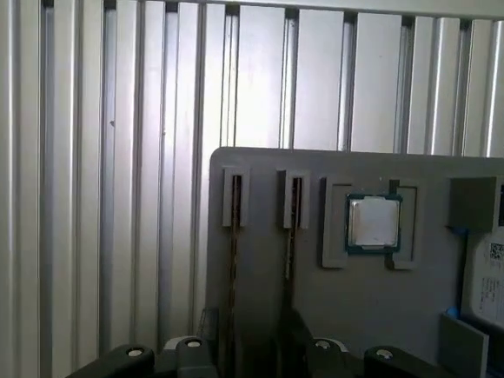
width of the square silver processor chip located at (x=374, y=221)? 32 mm
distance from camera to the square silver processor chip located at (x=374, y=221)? 214 mm
